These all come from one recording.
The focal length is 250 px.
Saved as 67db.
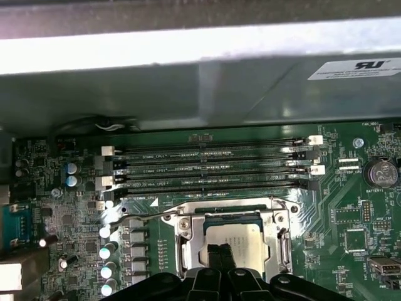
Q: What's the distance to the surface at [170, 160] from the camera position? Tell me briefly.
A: 0.184 meters.
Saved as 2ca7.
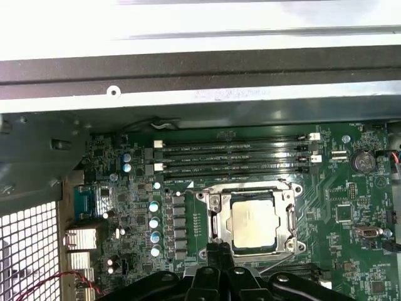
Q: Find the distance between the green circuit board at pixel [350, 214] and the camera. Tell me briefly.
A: 0.241 meters from the camera.
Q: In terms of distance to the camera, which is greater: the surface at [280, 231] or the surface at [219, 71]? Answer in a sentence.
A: The surface at [280, 231] is the more distant one.
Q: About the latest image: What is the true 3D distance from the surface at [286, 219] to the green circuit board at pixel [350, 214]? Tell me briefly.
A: Best guess: 0.068 meters.
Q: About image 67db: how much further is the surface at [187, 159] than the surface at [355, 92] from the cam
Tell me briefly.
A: Approximately 0.074 meters.
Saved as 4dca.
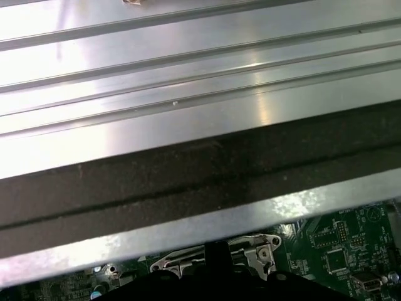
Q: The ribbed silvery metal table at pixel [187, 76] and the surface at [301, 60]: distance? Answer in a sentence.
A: They're about 0.110 meters apart.
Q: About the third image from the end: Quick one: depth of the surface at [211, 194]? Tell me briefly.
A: 0.183 meters or so.
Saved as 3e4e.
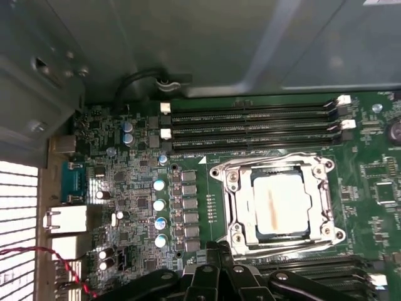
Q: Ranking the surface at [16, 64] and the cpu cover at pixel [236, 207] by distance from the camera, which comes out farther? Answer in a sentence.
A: I'd go with the cpu cover at pixel [236, 207].
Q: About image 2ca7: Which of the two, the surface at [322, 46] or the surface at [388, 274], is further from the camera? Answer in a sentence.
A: The farther one is the surface at [388, 274].
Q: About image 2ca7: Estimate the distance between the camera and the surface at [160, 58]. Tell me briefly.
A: Maybe 0.088 meters.
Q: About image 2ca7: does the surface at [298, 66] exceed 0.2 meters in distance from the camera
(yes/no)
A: no
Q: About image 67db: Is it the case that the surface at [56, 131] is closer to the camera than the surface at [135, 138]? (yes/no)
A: yes
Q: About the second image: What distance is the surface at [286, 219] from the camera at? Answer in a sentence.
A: I'd estimate 0.233 meters.
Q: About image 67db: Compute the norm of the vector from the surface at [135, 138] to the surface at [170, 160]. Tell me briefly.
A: Around 0.030 meters, point to point.
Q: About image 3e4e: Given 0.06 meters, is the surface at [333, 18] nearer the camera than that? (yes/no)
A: no
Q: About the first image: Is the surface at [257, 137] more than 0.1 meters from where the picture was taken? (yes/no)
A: yes
